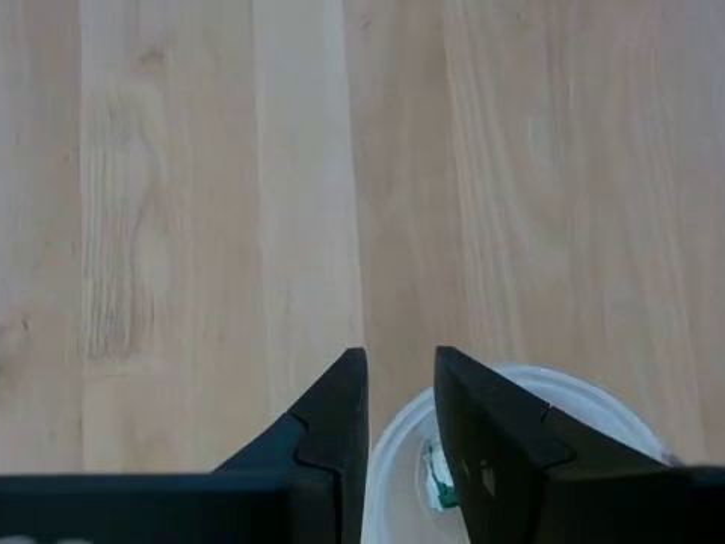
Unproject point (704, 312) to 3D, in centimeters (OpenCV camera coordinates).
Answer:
(14.5, 1.7, 20.9)

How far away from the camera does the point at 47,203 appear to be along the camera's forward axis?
245 millimetres

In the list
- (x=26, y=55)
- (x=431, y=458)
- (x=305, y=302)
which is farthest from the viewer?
(x=26, y=55)

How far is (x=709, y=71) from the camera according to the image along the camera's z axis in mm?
219

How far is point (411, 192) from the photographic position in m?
0.227

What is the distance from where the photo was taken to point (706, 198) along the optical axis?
0.214m

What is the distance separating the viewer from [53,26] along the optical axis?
0.255 metres

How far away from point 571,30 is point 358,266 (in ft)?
0.482

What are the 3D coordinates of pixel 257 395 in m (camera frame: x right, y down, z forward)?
(-0.048, 0.057, 0.223)

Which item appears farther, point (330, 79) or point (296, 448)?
point (330, 79)

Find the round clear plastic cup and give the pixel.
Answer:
(585, 402)

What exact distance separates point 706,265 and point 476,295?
9.8cm

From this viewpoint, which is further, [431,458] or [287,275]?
[287,275]

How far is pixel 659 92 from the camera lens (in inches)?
8.68

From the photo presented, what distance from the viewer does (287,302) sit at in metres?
0.227

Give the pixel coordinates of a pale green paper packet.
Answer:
(438, 472)

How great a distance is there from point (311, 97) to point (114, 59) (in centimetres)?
10.8

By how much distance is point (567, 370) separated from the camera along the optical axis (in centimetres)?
21.2

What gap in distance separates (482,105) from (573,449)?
0.195m
